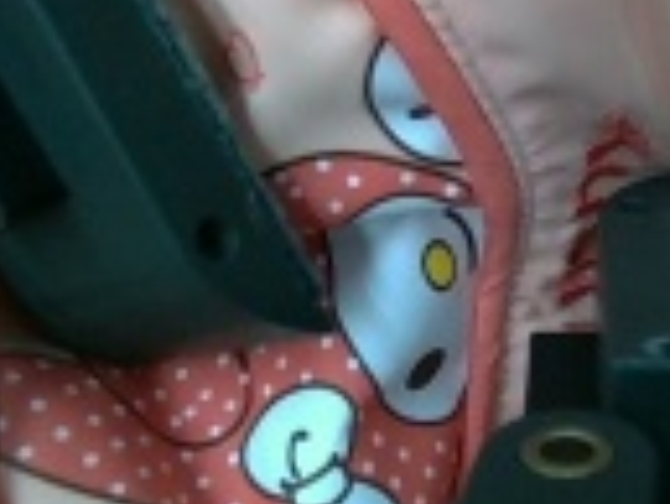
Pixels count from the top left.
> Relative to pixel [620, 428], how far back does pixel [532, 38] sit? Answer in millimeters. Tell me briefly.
by 42 millimeters
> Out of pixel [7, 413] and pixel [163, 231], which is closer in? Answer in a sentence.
Pixel [163, 231] is nearer.
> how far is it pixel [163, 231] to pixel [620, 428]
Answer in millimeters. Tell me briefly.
About 54 millimeters.
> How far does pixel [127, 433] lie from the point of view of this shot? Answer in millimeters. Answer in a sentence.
Its depth is about 131 millimeters.
